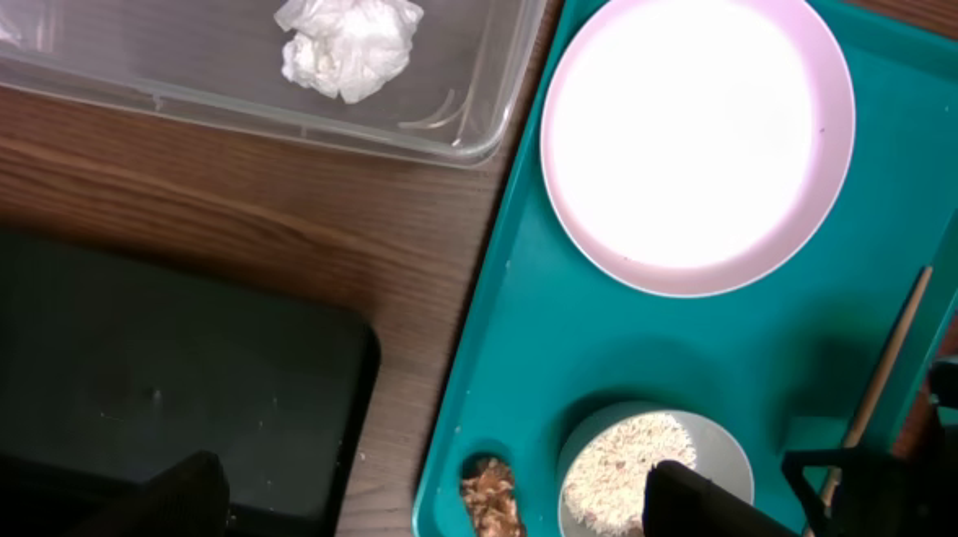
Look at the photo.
A stop to keep the white tissue from being dragged toward the gripper should go on which side of the white tissue, left or right, in the camera's view?
Answer:
right
Suppose the gripper grabbed at its current spot and missed the white tissue; from the camera's view, was the miss to the right or left of the white tissue?
Answer:
right
